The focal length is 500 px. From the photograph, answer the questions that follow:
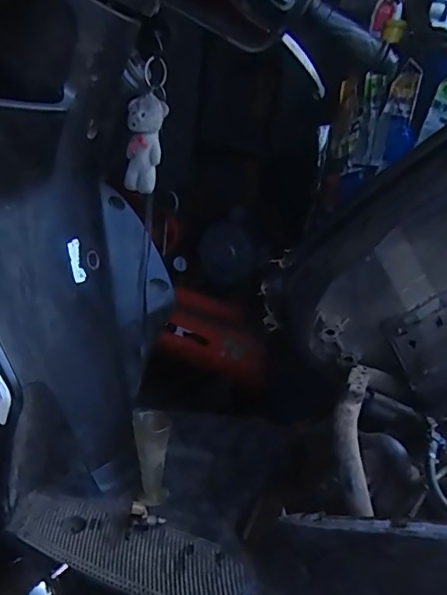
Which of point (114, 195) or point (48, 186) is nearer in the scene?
point (48, 186)

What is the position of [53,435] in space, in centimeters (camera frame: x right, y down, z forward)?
(-23.4, 19.0, 66.5)

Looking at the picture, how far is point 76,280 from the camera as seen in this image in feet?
2.103

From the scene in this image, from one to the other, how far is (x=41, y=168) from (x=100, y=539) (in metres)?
0.461

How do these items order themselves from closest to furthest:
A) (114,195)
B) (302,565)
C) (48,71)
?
(302,565), (48,71), (114,195)

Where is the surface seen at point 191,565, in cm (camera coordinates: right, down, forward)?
(-3.9, 32.6, 57.8)

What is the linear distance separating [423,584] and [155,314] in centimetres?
57.5

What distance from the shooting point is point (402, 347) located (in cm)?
64.8

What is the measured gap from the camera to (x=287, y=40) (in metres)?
0.714

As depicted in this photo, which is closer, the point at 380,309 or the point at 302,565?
the point at 302,565

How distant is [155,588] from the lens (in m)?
0.547

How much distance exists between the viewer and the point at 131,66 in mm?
632

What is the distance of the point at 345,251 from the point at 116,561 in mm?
486

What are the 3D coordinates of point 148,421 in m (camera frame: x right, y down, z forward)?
(-0.105, 0.173, 0.679)

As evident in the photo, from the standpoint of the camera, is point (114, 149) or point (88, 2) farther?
point (114, 149)

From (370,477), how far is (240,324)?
0.774 m

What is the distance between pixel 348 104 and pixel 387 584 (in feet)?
2.560

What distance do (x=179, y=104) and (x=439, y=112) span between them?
0.788 meters

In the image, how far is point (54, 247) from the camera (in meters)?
0.611

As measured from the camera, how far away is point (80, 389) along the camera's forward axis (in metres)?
0.669

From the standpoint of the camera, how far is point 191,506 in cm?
68.7

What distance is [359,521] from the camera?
0.465 m

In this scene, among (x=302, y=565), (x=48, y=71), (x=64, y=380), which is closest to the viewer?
(x=302, y=565)
